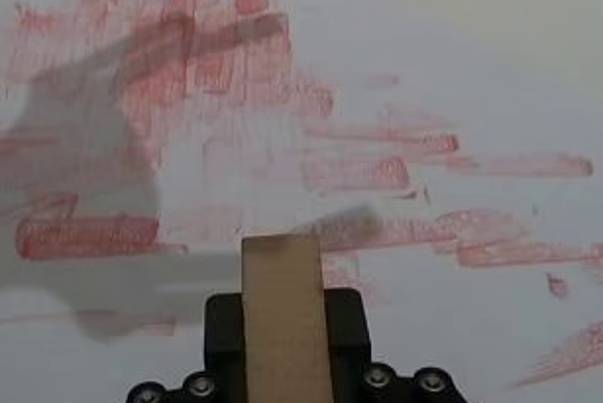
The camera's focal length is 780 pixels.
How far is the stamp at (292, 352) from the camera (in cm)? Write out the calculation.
Actual span ~ 1.7 cm
Edges: (244, 356), (330, 350)
Apparent span = sqrt((330 - 244)**2 + (356 - 350)**2) = 86 px
Depth = focal length * actual span / apparent span = 780 * 1.7 / 86 = 15.4 cm
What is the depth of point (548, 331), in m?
0.205
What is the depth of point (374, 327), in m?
0.207
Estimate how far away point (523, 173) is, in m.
0.233
